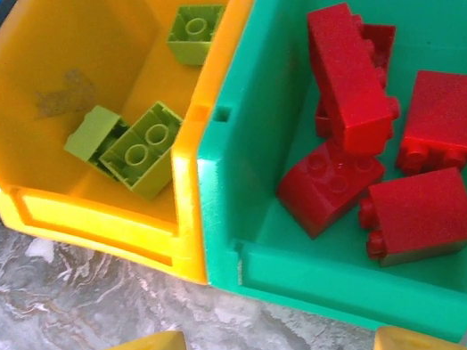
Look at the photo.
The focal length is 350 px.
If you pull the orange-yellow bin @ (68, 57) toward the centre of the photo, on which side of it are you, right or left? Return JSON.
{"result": "right"}
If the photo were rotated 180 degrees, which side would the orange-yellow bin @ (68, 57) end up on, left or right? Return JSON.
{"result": "right"}
